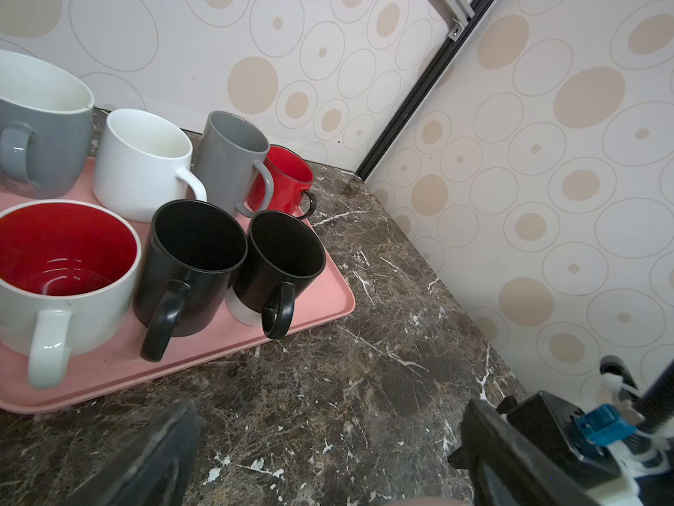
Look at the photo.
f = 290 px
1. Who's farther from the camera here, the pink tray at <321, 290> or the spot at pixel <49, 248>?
The pink tray at <321, 290> is deeper.
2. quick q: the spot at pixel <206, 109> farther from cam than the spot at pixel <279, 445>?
yes
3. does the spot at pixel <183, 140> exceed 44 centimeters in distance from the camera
no
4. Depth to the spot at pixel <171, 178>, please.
About 30.8 centimeters from the camera.
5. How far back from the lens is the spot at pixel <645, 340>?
54.1 centimeters from the camera.
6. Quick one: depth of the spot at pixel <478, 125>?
I'd estimate 71.4 centimeters.
